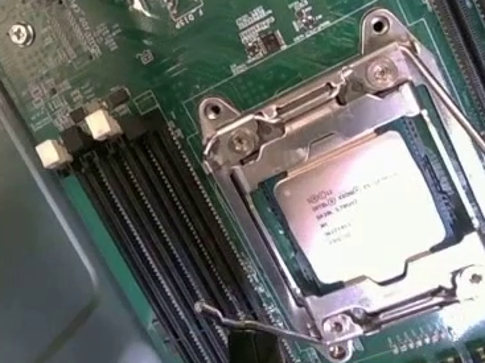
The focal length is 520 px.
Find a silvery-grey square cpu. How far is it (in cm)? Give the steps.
Position in the image: (362, 213)
Endpoints: (300, 246), (428, 183)
Span in the image = √((428 − 300)² + (246 − 183)²) = 143 px
Real span ≈ 4.4 cm
Distance = focal length × real span ÷ span in the image = 520 × 4.4 ÷ 143 = 16.0 cm
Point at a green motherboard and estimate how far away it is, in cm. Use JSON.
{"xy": [188, 9], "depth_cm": 16.3}
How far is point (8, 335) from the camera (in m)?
0.144
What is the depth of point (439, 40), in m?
0.150
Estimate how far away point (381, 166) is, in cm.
15.7
